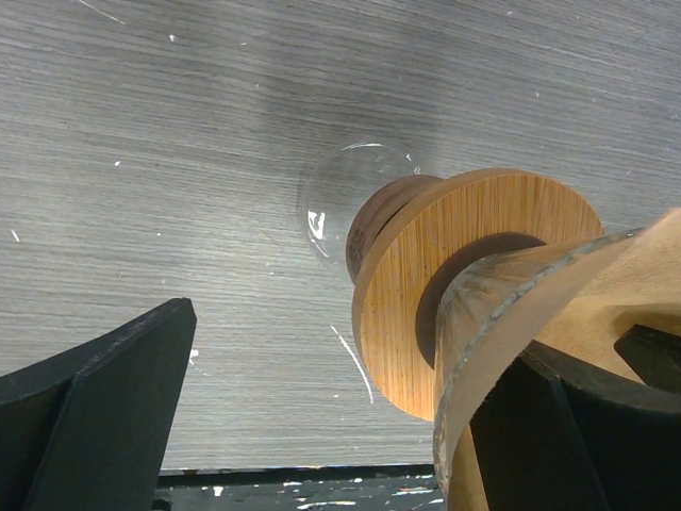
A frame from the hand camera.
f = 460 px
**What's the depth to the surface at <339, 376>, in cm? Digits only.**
33.9

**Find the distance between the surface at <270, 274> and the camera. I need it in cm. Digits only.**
29.5

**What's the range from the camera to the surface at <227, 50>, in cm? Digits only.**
24.3

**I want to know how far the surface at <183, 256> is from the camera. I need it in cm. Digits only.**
27.6

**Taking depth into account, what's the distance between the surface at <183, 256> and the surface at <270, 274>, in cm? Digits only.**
5.5

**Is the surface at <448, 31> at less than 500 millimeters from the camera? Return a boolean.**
True

